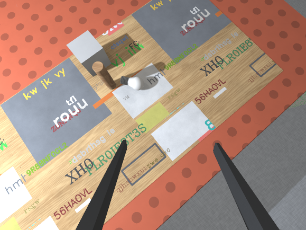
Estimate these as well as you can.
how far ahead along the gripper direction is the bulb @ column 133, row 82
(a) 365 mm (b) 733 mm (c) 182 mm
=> c
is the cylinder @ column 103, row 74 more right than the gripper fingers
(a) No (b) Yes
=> a
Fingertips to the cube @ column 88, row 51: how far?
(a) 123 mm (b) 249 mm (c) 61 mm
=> b
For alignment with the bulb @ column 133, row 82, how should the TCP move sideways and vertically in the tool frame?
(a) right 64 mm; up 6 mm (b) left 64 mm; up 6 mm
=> b
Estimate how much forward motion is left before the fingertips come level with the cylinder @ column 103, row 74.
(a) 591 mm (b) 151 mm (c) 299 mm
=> b
